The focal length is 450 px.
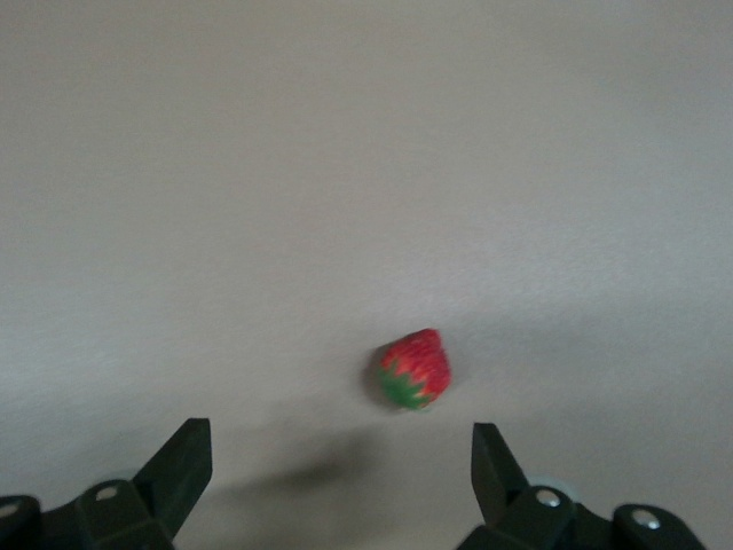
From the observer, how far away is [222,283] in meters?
0.205

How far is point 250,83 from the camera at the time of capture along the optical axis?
22.5cm

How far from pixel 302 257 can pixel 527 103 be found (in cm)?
15.7

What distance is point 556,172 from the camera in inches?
9.78

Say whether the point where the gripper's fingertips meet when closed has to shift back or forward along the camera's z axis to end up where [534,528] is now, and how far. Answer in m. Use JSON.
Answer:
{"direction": "back", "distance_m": 0.071}

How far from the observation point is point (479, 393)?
21.8 cm

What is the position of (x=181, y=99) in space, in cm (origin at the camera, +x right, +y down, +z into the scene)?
(-9.3, -8.9, 21.7)

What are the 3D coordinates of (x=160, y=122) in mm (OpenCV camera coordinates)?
(-101, -76, 214)

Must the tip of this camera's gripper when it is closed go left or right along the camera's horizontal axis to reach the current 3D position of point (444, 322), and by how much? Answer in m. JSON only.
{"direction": "right", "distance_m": 0.048}

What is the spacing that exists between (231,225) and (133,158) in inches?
2.19

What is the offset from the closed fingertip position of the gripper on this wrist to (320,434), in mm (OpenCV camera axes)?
(-12, 8, 37)

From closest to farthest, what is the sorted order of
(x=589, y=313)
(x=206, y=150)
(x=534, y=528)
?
(x=534, y=528) → (x=206, y=150) → (x=589, y=313)

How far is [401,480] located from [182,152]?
0.611 ft

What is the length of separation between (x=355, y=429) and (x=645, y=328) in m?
0.167

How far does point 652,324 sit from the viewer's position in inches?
9.54

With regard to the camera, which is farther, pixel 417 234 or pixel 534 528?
pixel 417 234

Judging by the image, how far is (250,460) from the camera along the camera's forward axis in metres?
0.194

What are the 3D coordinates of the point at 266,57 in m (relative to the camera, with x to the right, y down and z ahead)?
(-0.054, -0.115, 0.229)

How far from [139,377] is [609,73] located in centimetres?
30.8

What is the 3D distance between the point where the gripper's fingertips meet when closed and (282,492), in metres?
0.051

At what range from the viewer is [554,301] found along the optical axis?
23.4 centimetres

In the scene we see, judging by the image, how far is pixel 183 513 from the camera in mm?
129

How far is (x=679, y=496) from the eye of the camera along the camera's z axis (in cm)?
22.7

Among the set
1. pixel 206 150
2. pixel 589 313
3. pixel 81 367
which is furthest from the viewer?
pixel 589 313

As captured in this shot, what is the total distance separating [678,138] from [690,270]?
0.273ft

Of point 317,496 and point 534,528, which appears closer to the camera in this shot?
point 534,528

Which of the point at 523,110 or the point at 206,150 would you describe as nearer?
the point at 206,150
